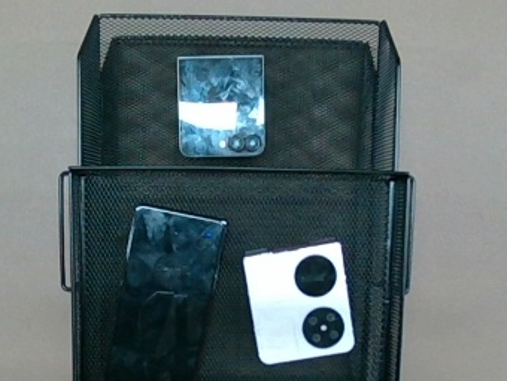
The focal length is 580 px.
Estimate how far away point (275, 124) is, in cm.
56.1
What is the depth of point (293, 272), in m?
0.434
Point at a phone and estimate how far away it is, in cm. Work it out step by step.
Position in the image: (173, 251)
Opposite edges: (119, 302), (205, 319)
Apparent size = sqrt((205 - 119)^2 + (319 - 302)^2) = 88 px
Physical size: about 6.7 cm
Depth = focal length * physical size / apparent size = 580 * 6.7 / 88 = 44.2 cm
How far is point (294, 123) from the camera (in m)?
0.560
